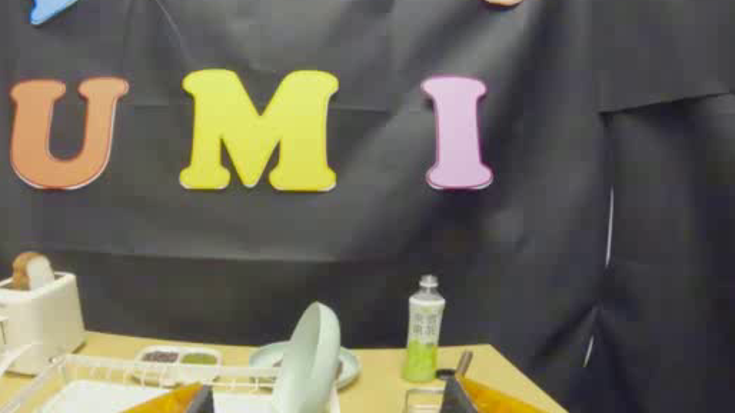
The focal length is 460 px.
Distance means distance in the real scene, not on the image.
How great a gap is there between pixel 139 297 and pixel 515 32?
3.851 ft

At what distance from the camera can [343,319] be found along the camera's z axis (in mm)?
1002

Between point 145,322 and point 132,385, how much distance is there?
340 mm

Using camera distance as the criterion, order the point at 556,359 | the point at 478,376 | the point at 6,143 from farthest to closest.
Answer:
the point at 556,359, the point at 6,143, the point at 478,376

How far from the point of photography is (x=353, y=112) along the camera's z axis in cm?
101.6

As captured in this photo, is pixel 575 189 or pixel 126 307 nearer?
pixel 126 307

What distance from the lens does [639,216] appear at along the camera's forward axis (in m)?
0.967

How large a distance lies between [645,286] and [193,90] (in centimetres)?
115.7

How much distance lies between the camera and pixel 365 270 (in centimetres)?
101.1

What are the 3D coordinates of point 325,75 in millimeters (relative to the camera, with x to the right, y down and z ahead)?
(-92, -343, 1008)

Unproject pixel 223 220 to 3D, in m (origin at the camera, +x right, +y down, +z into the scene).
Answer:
(-0.310, 0.036, 0.965)

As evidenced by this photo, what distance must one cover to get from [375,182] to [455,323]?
1.392ft

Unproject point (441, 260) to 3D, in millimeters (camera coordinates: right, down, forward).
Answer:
(169, 142, 1041)

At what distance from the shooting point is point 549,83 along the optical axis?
3.569ft

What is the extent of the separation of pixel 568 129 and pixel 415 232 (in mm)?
507

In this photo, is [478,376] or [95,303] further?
[95,303]

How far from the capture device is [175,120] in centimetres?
94.3

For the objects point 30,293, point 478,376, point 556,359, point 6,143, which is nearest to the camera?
point 30,293

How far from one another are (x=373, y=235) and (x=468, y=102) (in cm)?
42.1

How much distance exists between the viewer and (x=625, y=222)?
1.016m

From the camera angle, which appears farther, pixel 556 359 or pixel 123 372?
pixel 556 359

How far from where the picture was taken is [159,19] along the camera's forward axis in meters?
0.928

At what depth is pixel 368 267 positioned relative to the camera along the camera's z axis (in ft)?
3.323
